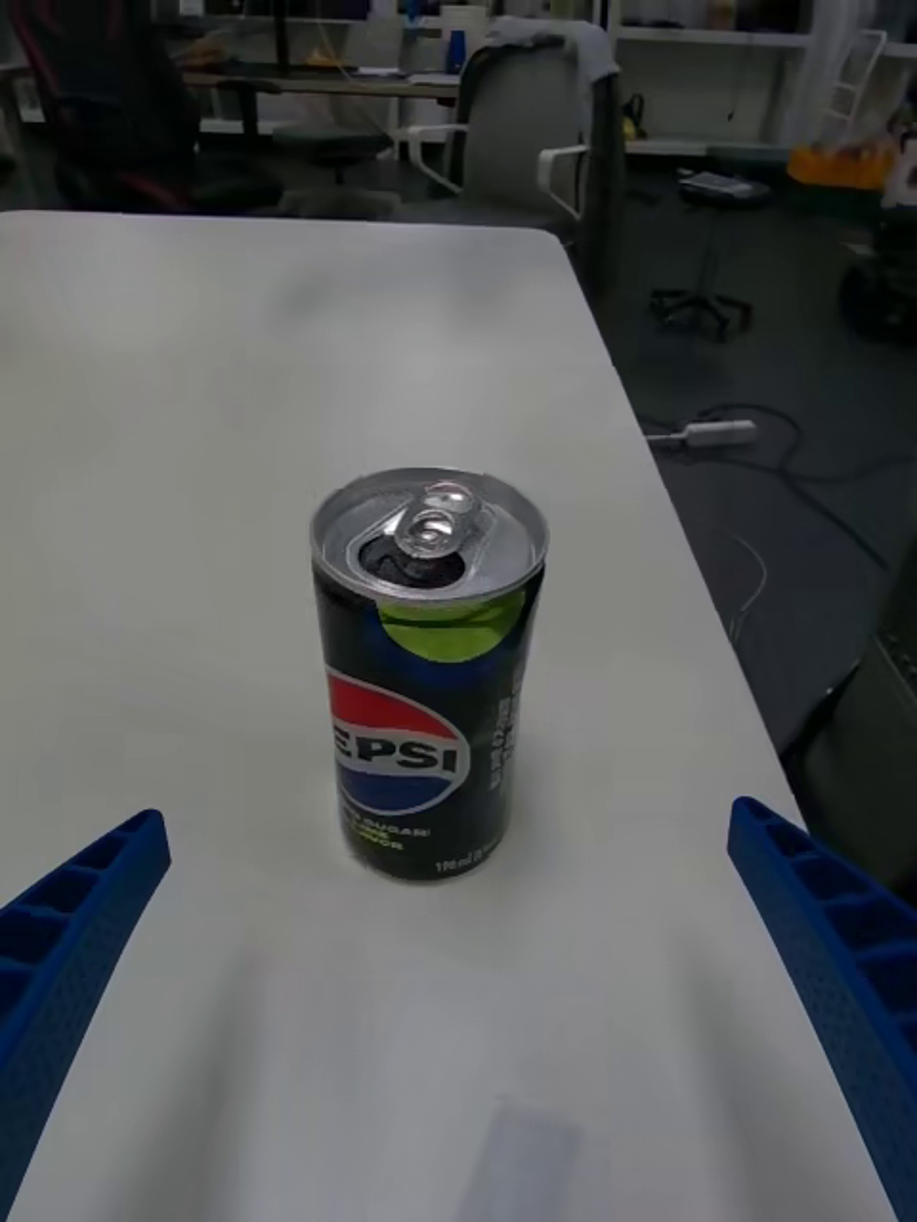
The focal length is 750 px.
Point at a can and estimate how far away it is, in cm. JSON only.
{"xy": [425, 608], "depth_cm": 14.7}
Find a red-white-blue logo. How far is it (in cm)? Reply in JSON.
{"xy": [383, 753], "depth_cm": 17.8}
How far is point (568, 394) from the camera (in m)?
0.472
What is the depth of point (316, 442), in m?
0.412
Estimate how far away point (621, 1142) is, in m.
0.164
